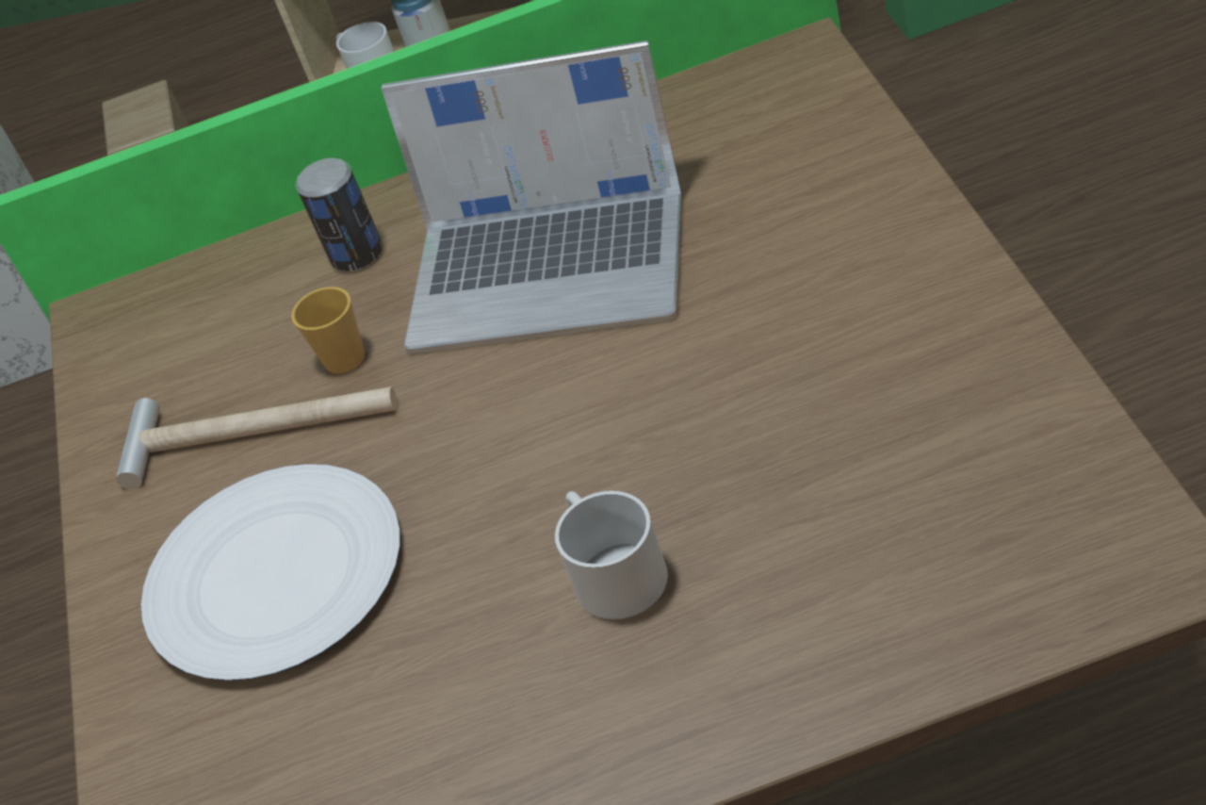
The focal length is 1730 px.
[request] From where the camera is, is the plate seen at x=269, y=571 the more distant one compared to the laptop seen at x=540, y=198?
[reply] No.
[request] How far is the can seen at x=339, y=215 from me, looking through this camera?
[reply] Close to 6 feet.
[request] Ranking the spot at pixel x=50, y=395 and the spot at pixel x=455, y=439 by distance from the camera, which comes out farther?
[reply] That would be the spot at pixel x=50, y=395.
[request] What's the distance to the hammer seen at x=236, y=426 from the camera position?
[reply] Estimated at 6 feet.
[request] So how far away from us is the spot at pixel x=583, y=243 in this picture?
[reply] The spot at pixel x=583, y=243 sits about 6 feet away.
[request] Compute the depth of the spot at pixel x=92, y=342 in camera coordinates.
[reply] 7 feet from the camera.
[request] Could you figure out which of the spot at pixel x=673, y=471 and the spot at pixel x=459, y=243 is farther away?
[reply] Farther: the spot at pixel x=459, y=243
